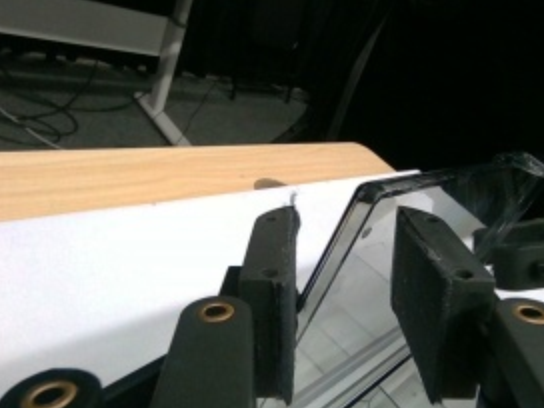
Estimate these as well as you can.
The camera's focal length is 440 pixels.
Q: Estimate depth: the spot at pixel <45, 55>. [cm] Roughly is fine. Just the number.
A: 182
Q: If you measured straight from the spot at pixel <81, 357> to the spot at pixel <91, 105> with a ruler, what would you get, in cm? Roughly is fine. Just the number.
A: 167
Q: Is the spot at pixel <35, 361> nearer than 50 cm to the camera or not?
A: yep
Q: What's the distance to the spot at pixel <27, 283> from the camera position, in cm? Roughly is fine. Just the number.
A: 24
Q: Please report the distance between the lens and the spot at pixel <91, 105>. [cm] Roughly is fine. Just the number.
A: 171
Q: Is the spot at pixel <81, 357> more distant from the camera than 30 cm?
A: nope
